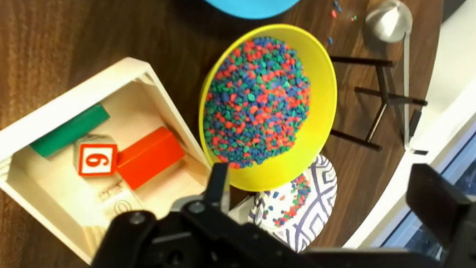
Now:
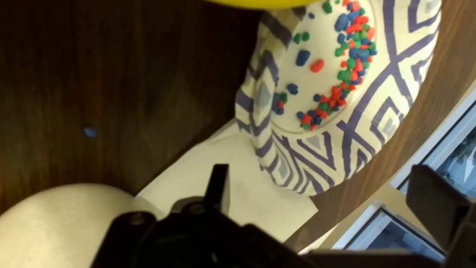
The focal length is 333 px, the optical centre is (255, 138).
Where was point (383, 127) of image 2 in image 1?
[315, 227]
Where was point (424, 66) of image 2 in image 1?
[332, 199]
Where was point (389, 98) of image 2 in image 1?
[317, 213]
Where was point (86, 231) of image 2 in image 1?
hidden
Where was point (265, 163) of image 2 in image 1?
hidden
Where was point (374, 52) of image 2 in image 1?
[309, 191]
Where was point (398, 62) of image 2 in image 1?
[320, 196]
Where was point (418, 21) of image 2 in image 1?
[326, 180]
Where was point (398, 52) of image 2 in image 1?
[320, 192]
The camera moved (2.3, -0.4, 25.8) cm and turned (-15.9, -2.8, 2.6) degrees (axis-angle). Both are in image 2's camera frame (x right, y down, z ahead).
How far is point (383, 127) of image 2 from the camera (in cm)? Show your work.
Match in image 1: (315, 227)
Lens distortion: small
Without the rotation = (315, 227) rotated by (15.9, 2.8, -2.6) degrees = (332, 130)
Disparity in x = 332 - 383 = -51 px
Pixels from centre = 332 - 255 = 77 px
Depth = (focal length · move right - pixels from centre · move ahead) / disparity = (333 · 2.3 - 77 · 25.8) / (-51) = (765.9 - 1986.6) / (-51) = -1220.7 / (-51) = 23.9 cm
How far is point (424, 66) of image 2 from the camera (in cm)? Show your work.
Match in image 1: (332, 199)
Lens distortion: small
Without the rotation = (332, 199) rotated by (15.9, 2.8, -2.6) degrees = (349, 102)
Disparity in x = 349 - 424 = -75 px
Pixels from centre = 349 - 255 = 94 px
Depth = (focal length · move right - pixels from centre · move ahead) / disparity = (333 · 2.3 - 94 · 25.8) / (-75) = (765.9 - 2425.2) / (-75) = -1659.3 / (-75) = 22.1 cm
